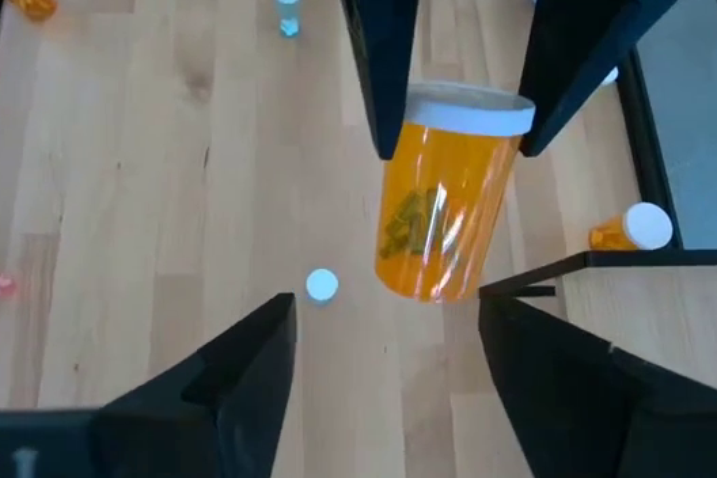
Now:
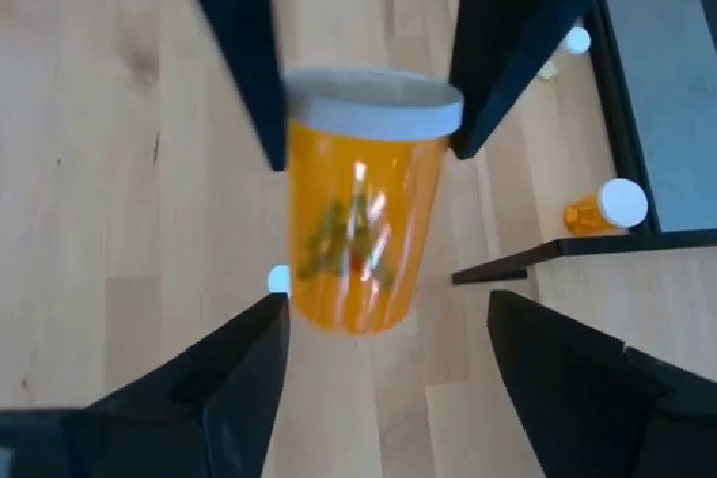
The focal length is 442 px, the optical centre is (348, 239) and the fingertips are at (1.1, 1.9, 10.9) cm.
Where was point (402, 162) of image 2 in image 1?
[484, 154]
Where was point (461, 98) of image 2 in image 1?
[533, 106]
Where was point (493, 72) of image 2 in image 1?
[563, 83]
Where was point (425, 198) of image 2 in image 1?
[497, 189]
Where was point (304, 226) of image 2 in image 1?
[390, 210]
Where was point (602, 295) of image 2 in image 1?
[628, 311]
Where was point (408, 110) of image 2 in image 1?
[493, 112]
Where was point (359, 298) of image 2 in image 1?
[437, 271]
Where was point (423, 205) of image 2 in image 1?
[495, 195]
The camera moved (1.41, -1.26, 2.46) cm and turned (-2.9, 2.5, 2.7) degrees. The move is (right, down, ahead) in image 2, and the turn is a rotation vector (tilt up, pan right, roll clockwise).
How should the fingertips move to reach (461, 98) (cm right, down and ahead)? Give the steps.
Match in image 1: (533, 106)
Lens distortion: too large to triangulate
Depth ≈ 10.8 cm
Right of the camera = (x − centre x) × depth ÷ focal length = (461 − 348) × 10.8 ÷ 442 = 2.8 cm
Down from the camera = (y − centre y) × depth ÷ focal length = (98 − 239) × 10.8 ÷ 442 = -3.4 cm
Offset = (right, down, depth) − fingertips = (2.8, -3.4, 10.8) − (1.1, 1.9, 10.9) = (1.7, -5.3, -0.1) cm
Between the fingers? no
